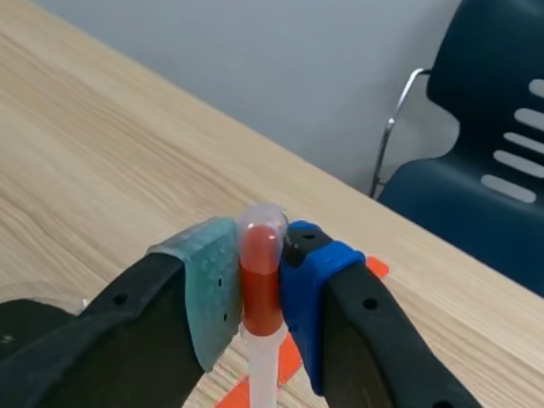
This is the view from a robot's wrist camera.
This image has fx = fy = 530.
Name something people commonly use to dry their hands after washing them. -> A towel
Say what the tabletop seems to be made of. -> It seems to be made of light wood or a wood-look laminate.
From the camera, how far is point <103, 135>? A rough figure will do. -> 47 cm
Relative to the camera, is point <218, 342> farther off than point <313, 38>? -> nope
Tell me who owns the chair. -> The photo can't show who owns the chair.
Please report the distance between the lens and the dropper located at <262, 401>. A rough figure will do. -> 14 cm
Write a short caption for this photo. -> Gripper holding a small tube over a table
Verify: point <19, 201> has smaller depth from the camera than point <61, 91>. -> yep
